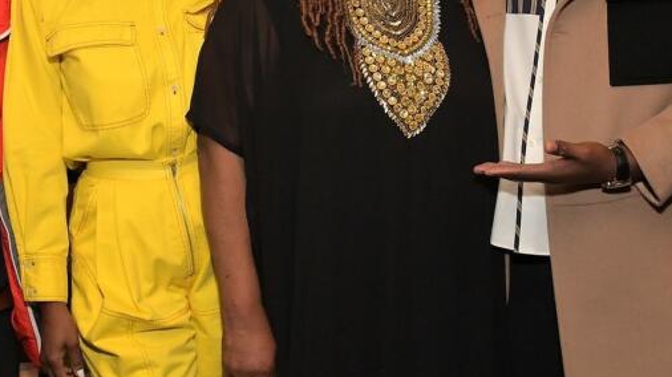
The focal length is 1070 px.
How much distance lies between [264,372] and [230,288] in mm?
161

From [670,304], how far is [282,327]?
0.69 m

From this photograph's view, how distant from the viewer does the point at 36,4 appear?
2020 millimetres

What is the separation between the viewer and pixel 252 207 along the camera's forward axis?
191cm

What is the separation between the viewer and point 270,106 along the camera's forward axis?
1873 millimetres

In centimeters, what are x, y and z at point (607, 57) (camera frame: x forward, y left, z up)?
(189, -49, 23)

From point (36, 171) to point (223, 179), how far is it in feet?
1.36

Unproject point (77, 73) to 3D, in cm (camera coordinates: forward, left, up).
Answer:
(200, 48, 22)

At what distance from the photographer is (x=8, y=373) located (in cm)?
220

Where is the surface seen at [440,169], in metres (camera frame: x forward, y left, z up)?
(1.88, -0.18, 0.03)

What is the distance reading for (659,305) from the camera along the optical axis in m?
1.92

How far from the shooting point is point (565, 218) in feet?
6.26

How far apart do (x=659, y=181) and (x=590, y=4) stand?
0.35 metres

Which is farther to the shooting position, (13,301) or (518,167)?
(13,301)

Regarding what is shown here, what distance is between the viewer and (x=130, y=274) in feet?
6.66

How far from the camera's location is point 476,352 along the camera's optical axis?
1.93 meters

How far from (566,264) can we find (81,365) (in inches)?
37.6

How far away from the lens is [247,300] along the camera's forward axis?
189 cm

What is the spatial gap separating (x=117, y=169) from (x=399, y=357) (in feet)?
2.09
